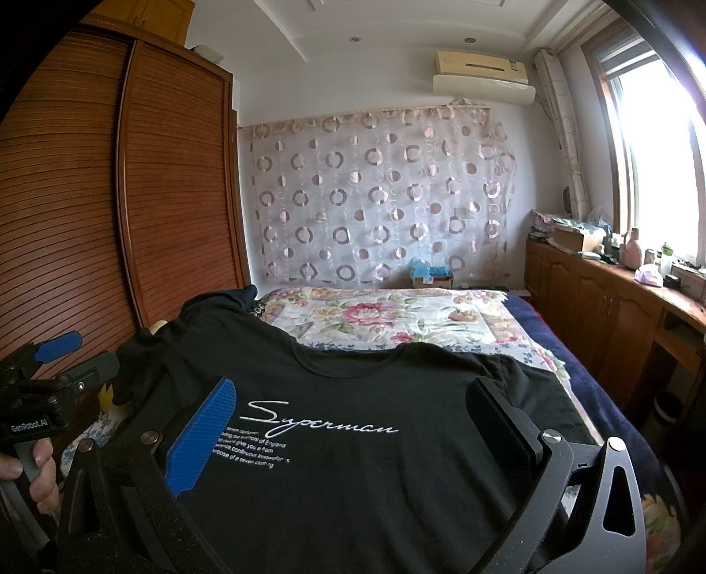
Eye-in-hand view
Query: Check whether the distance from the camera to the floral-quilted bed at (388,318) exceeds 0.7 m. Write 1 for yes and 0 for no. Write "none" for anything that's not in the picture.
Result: 1
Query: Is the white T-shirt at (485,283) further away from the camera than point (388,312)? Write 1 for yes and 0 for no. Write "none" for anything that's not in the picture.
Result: none
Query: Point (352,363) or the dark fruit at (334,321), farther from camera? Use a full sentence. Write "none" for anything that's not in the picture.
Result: none
